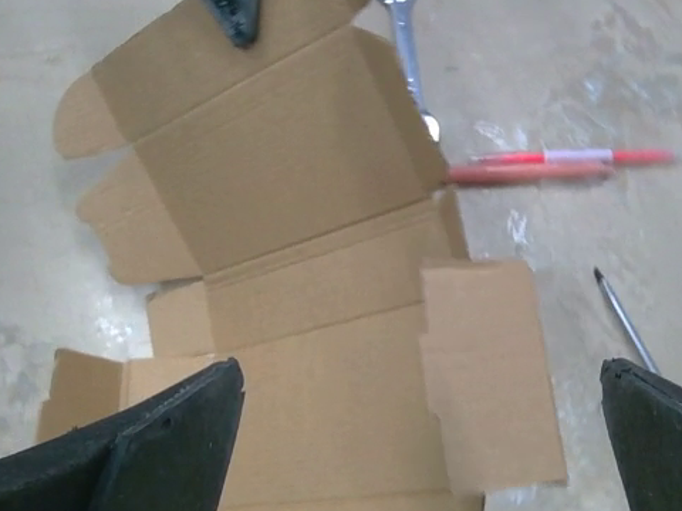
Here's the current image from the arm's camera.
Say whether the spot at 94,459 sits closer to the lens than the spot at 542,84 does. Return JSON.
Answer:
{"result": true}
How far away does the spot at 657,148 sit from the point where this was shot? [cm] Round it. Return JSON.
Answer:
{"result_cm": 42}
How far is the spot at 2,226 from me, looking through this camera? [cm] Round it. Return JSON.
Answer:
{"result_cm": 45}
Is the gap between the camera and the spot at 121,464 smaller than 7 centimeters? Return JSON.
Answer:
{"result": false}
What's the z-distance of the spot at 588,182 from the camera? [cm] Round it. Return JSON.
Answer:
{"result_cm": 41}
